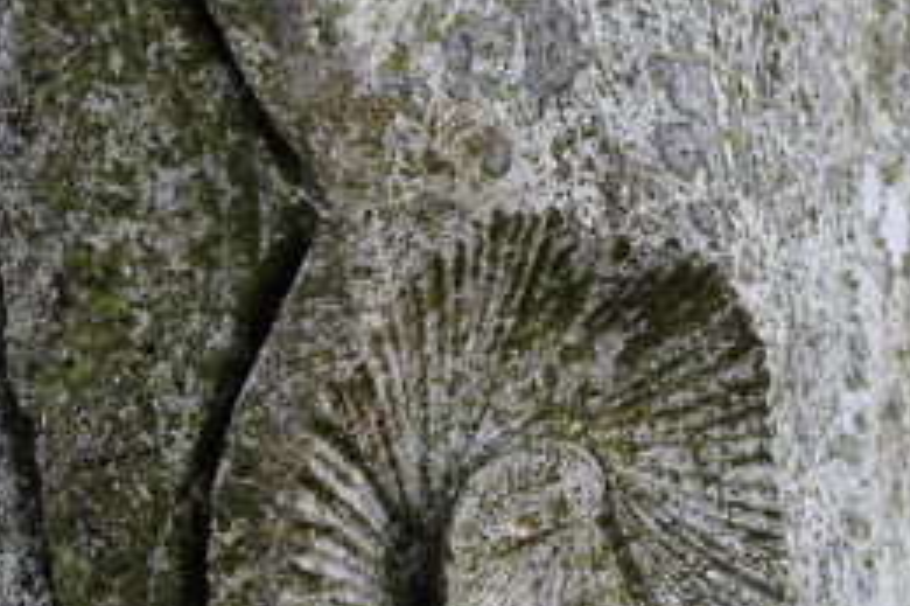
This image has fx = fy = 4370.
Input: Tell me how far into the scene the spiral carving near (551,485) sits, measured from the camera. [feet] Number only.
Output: 4.4
